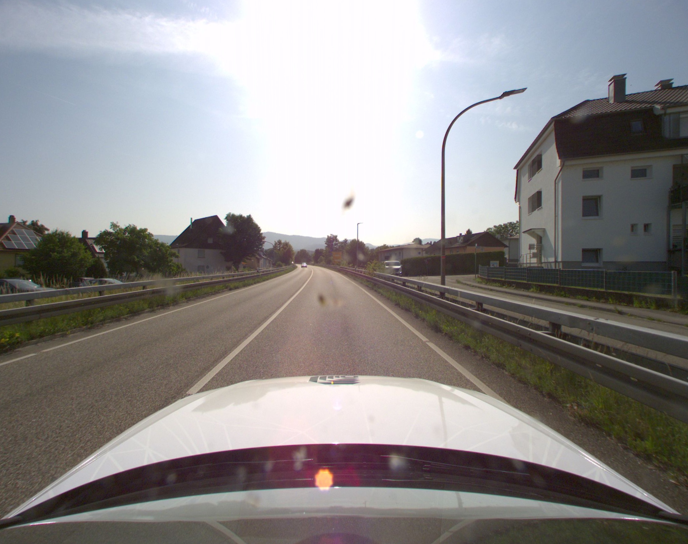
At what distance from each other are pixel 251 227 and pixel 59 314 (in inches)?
2068

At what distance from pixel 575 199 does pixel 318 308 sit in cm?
1794

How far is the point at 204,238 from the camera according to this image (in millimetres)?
56077

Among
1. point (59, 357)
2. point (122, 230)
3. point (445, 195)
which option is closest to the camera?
point (59, 357)

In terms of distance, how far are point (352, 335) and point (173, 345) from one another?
3483mm

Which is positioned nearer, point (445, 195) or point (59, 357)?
point (59, 357)

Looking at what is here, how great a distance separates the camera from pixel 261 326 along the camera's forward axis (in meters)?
7.24

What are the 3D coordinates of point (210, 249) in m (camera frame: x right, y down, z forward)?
(-26.23, -4.30, 57.15)

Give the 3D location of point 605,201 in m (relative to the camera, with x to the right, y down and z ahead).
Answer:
(15.21, -4.10, 18.24)

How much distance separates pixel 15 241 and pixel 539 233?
58492 mm

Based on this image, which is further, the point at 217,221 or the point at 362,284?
the point at 217,221

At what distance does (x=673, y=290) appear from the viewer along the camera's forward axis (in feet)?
36.3

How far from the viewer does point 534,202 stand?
24447 mm

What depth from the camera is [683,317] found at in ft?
32.8

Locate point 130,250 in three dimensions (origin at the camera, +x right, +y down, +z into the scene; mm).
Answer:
(-17157, -1714, 23141)

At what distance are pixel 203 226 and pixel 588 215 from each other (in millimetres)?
56466

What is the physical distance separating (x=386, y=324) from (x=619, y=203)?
18980mm

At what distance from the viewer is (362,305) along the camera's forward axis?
10.4m

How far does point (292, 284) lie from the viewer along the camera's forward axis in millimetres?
21513

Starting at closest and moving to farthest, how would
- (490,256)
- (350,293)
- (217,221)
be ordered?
1. (350,293)
2. (490,256)
3. (217,221)

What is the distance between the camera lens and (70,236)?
36536 mm

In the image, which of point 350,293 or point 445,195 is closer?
point 445,195

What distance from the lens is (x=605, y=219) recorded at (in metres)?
18.3
